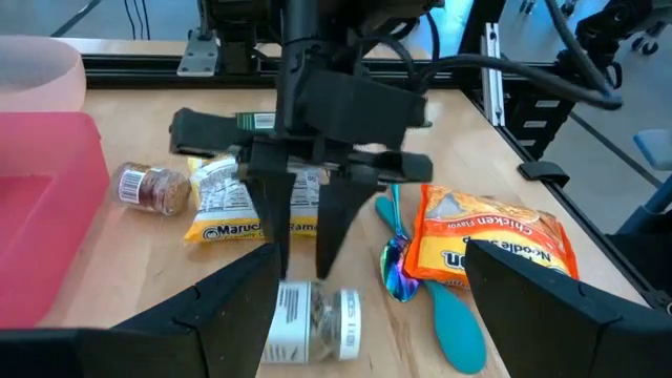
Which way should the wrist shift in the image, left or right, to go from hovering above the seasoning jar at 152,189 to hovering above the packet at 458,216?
right
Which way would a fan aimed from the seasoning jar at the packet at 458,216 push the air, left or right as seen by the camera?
right
